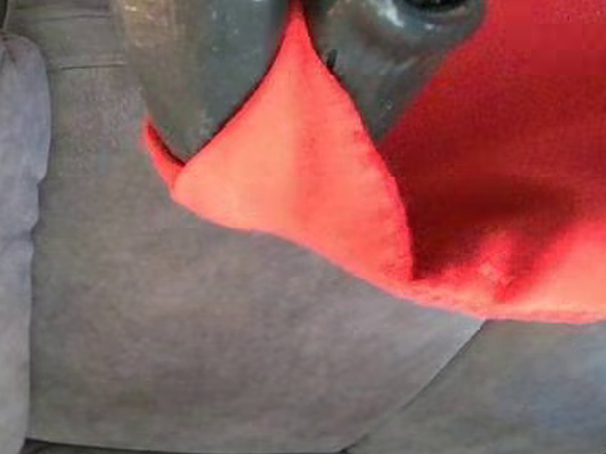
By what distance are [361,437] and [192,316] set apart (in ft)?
1.381

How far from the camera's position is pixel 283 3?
6.0 centimetres

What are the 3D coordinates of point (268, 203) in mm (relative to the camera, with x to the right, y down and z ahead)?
(-4, -3, 70)

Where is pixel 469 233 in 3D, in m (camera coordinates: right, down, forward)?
(0.019, 0.001, 0.074)

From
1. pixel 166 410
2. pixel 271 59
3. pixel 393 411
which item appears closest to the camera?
pixel 271 59

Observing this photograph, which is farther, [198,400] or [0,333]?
[198,400]

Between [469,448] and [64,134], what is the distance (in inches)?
29.46

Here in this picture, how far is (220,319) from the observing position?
0.581 metres

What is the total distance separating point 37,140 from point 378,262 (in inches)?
15.14

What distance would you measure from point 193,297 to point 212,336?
0.062m

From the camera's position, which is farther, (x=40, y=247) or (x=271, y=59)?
(x=40, y=247)

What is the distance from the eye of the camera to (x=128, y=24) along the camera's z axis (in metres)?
0.061

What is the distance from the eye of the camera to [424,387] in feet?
2.630

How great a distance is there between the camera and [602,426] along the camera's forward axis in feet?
3.024

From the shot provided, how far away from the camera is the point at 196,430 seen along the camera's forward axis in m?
0.754

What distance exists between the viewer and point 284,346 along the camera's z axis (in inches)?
24.79

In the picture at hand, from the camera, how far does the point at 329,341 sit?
0.642m

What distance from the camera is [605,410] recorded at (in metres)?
0.879

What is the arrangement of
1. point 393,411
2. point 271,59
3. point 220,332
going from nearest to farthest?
point 271,59, point 220,332, point 393,411

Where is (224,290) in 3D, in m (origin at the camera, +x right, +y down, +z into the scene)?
(-0.071, 0.057, 0.554)

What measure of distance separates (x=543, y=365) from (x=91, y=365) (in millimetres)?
525

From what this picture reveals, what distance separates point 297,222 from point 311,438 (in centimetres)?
81.0

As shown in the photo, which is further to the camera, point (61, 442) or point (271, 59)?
point (61, 442)
